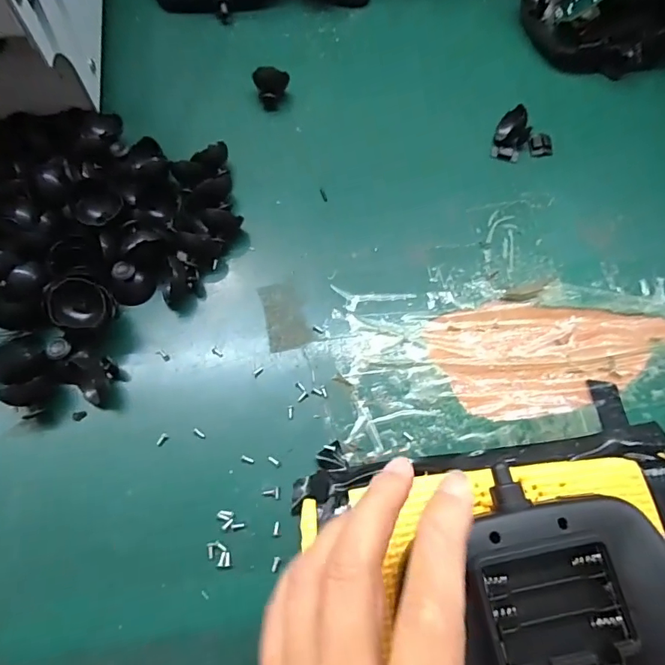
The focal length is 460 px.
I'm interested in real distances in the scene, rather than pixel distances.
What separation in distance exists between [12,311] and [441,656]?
0.267 meters

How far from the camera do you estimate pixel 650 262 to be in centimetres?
30.2

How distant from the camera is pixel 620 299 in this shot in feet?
0.958

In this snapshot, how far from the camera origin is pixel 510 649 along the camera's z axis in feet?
0.574

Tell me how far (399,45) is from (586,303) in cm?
25.7

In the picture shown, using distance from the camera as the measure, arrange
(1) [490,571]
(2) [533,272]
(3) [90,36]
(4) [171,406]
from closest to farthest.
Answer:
1. (1) [490,571]
2. (4) [171,406]
3. (2) [533,272]
4. (3) [90,36]

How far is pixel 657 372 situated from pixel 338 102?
0.935ft

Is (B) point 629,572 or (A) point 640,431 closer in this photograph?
(B) point 629,572

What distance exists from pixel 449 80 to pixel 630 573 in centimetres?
34.6

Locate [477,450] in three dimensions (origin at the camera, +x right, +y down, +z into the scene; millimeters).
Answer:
(78, 64, 251)

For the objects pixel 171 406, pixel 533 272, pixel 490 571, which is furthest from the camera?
pixel 533 272

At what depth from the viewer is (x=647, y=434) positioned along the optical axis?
0.844 feet

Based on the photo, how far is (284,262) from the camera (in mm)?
298

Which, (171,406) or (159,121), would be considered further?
(159,121)

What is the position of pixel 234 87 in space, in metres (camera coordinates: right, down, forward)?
(-0.076, -0.190, 0.360)

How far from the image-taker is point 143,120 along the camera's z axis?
0.330 m

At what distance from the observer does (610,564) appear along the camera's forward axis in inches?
7.22

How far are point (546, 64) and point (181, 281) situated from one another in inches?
13.28

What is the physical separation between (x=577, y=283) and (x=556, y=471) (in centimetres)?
12.6

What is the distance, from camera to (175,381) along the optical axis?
26.3 centimetres

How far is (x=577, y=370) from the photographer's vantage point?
0.273 meters

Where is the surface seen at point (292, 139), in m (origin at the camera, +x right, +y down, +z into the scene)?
(-0.029, -0.142, 0.341)

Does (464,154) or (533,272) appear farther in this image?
(464,154)
